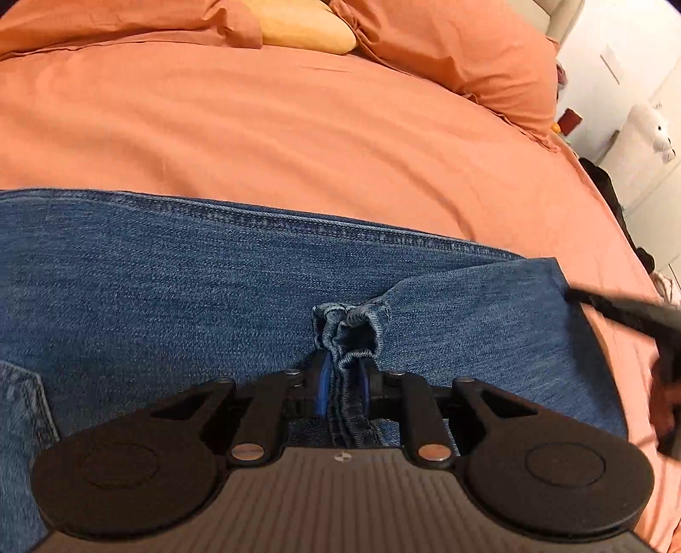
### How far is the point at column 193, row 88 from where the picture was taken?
215 millimetres.

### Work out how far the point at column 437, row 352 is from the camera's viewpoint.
161 millimetres.

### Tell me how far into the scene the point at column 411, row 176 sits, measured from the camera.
248 millimetres.

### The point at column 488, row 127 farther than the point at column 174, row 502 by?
403 millimetres.

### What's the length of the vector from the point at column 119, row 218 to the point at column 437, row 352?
179 millimetres.

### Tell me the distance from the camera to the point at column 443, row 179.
265 millimetres.

